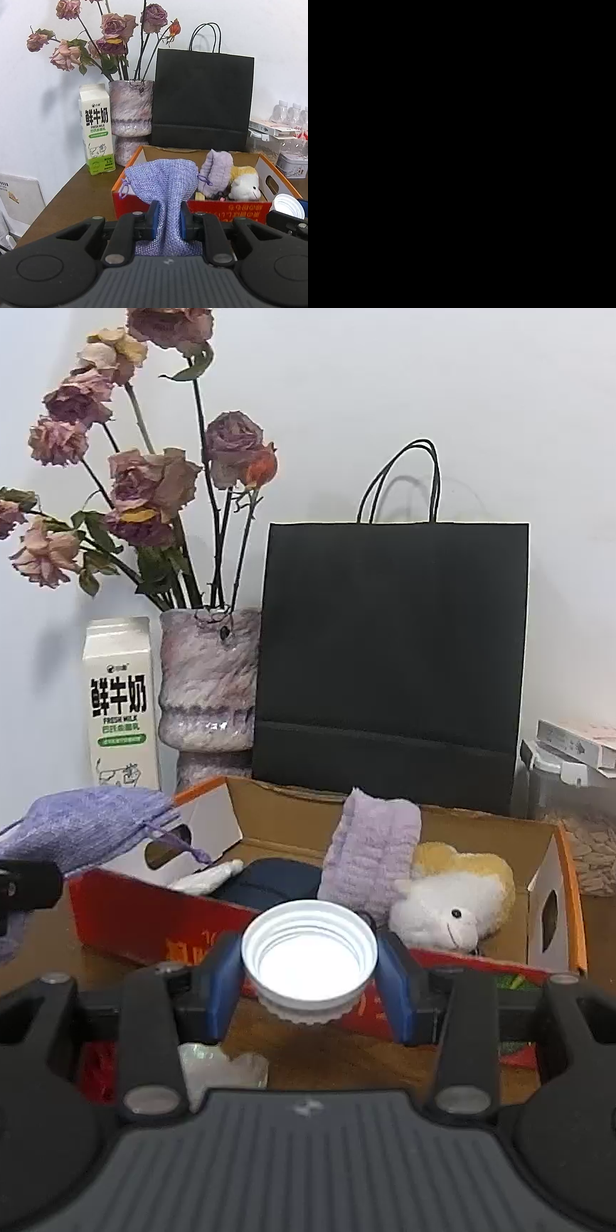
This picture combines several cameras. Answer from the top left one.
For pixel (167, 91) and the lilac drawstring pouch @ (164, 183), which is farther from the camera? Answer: pixel (167, 91)
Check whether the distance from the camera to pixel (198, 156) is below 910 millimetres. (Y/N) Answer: Y
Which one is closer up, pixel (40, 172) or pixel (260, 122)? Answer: pixel (260, 122)
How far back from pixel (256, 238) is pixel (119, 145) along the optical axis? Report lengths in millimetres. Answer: approx. 448 millimetres
